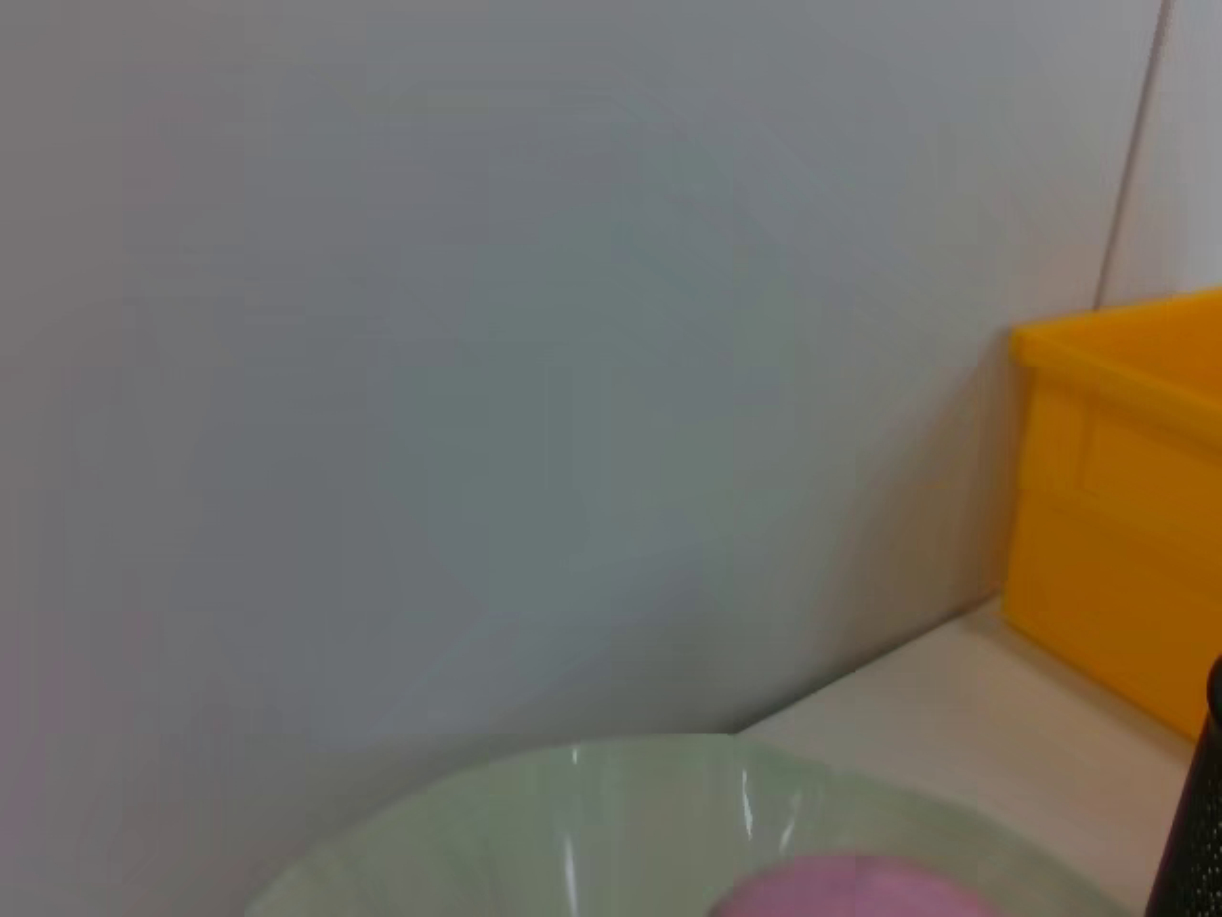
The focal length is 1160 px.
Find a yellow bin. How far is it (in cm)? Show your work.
Pixel: (1114, 583)
Endpoints: (1113, 310), (1113, 686)
Span in pixels = 686 - 310 = 376 px
Actual span: about 13.2 cm
Depth = focal length * actual span / span in pixels = 1160 * 13.2 / 376 = 40.7 cm
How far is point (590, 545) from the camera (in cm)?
31.7
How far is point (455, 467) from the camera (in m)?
0.281
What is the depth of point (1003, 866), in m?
0.305
